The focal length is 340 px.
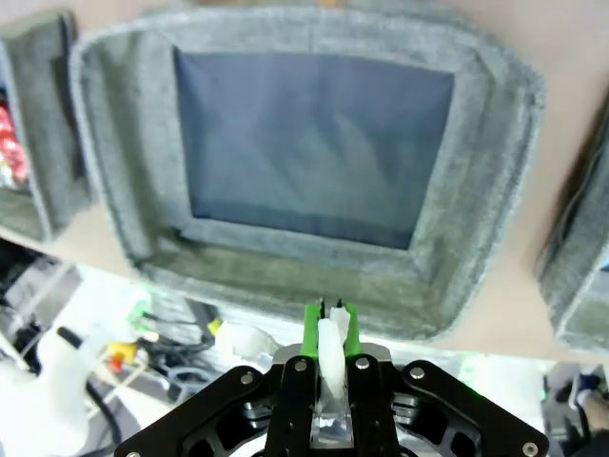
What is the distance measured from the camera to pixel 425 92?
0.700 feet

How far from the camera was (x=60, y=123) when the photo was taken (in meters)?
0.257

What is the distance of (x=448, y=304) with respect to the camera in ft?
0.816

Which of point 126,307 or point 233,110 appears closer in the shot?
point 233,110

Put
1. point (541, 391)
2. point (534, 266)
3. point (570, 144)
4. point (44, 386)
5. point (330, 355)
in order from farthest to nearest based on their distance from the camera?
point (541, 391)
point (44, 386)
point (534, 266)
point (570, 144)
point (330, 355)

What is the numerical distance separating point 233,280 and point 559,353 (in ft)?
1.335

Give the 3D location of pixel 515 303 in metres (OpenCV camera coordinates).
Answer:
(0.220, 0.068, 0.313)

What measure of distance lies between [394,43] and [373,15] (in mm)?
72

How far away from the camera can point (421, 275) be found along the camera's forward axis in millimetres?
296

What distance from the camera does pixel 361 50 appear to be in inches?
8.14

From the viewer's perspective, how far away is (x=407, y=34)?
0.616 feet

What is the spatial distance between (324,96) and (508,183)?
0.451ft

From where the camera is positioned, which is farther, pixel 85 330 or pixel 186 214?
pixel 85 330

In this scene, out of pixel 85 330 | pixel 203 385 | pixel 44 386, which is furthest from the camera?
pixel 203 385

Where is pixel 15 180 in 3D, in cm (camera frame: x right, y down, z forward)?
(-33.3, -6.6, 30.3)

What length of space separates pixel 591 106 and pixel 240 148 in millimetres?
284

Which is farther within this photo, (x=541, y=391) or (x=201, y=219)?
(x=541, y=391)

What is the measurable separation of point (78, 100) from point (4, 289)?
2.537 meters

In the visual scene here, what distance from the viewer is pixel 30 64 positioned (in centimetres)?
19.7

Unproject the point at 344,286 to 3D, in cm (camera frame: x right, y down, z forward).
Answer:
(3.7, 4.3, 30.6)

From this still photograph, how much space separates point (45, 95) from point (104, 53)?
98 mm

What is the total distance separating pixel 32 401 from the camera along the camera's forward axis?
0.399 m

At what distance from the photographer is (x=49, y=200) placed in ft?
0.868
